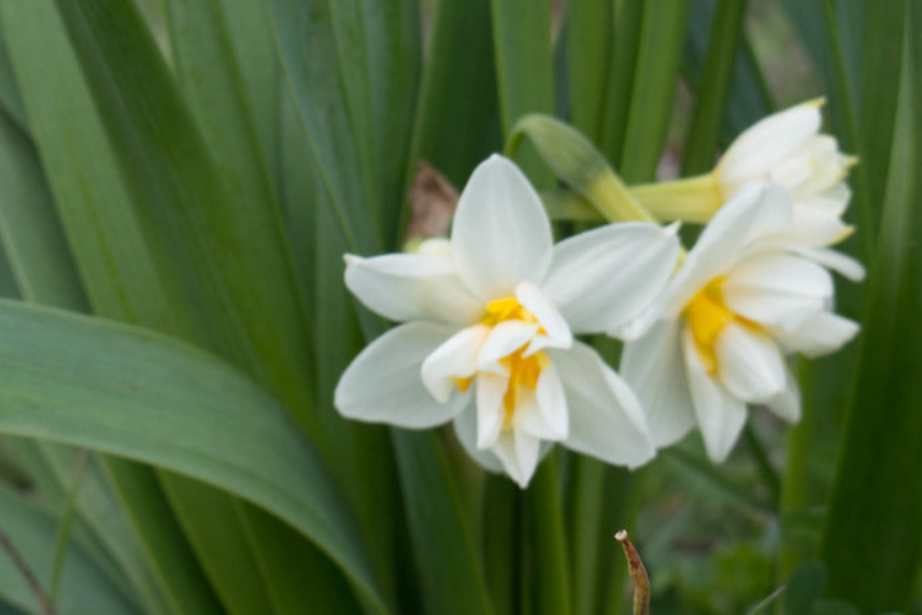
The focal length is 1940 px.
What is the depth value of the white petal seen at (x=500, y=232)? Approximately 22.9 centimetres
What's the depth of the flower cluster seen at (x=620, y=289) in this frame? Approximately 23.1 centimetres
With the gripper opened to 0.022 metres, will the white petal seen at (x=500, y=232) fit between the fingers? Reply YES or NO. YES
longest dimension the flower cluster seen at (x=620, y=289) Approximately 6.5 centimetres
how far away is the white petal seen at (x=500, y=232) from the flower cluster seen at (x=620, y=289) Approximately 1.6 centimetres
